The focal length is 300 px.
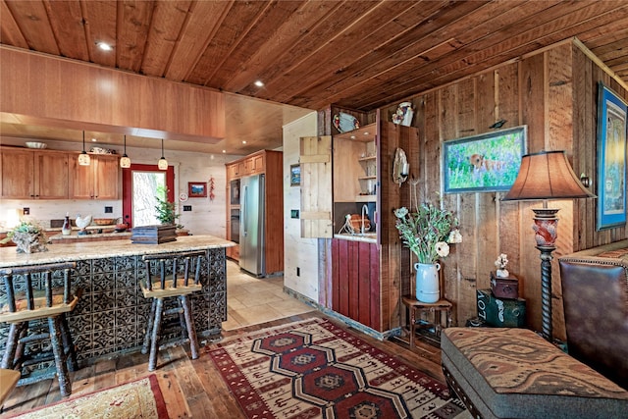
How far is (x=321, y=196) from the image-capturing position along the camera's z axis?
353cm

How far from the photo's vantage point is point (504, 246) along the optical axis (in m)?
2.49

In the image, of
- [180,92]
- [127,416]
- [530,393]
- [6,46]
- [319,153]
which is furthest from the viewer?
[319,153]

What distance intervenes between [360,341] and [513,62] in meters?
2.76

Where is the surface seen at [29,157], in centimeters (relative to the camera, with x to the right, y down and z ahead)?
(-482, -88, 508)

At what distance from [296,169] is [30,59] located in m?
2.83

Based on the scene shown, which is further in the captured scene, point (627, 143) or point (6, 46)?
point (627, 143)

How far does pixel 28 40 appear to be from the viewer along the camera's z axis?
2.11 meters

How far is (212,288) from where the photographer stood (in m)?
3.02

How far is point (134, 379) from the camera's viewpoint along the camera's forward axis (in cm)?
222

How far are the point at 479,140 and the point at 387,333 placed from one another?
1.98m

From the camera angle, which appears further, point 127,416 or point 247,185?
point 247,185

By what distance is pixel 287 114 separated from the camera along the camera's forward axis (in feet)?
13.0

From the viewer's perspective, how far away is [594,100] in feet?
8.02

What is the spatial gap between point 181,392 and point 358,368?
130cm

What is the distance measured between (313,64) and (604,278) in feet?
8.01

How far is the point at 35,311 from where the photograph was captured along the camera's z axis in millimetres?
1945

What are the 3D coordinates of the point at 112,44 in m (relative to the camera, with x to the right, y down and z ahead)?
(-1.47, -1.20, 2.18)

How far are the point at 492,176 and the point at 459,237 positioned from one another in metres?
0.59

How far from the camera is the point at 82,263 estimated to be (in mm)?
2438

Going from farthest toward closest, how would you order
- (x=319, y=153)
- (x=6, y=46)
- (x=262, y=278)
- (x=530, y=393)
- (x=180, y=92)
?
1. (x=262, y=278)
2. (x=319, y=153)
3. (x=180, y=92)
4. (x=6, y=46)
5. (x=530, y=393)

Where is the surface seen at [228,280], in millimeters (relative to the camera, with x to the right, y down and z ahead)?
(-1512, 1244, 5270)

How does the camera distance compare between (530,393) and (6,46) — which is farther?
(6,46)
